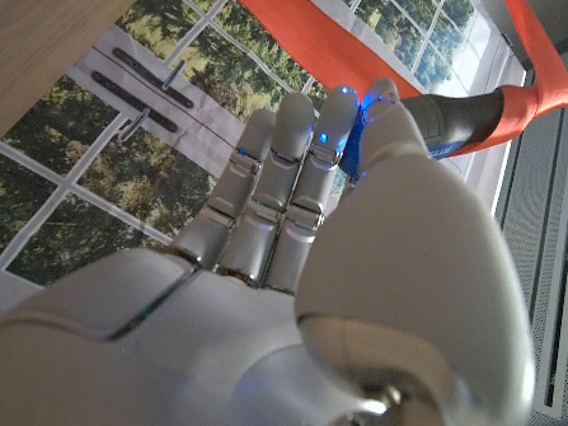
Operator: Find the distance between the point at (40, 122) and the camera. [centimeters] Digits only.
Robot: 42.2
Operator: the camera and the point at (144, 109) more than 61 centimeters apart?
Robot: no
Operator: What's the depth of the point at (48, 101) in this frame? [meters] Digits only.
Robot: 0.428
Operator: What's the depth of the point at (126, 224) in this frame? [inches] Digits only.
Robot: 17.1
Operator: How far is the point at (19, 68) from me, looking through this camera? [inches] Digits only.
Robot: 14.3
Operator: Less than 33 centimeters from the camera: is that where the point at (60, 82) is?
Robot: no
